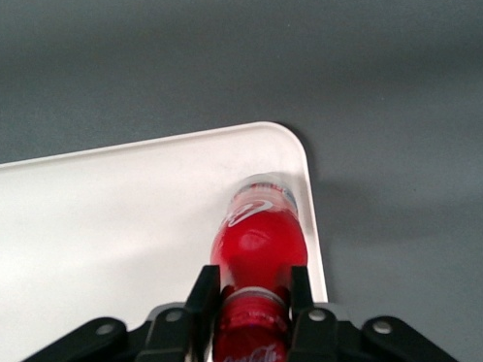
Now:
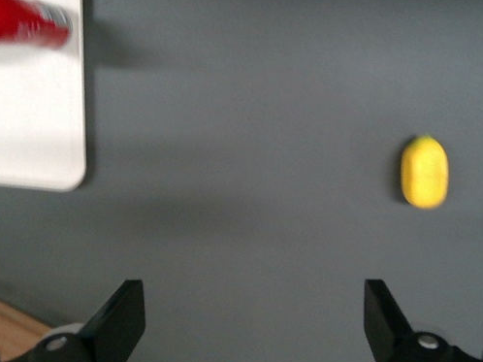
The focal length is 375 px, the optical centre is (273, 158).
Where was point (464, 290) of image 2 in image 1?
out of view
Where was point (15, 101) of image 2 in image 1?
hidden
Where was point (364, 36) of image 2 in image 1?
out of view
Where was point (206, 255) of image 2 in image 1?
out of view
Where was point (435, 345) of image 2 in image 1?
on the gripper
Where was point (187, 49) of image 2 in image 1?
[463, 183]
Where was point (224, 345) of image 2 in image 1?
out of view
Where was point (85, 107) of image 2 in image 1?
[328, 294]
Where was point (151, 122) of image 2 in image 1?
[426, 294]
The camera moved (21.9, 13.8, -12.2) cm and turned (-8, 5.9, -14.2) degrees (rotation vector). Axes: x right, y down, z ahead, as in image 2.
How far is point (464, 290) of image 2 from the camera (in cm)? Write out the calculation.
In image 1: out of view, so can't triangulate
Depth by eye ≈ 51.4 cm
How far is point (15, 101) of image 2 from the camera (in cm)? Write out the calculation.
In image 1: hidden, so can't triangulate
Depth by eye ≈ 45.3 cm
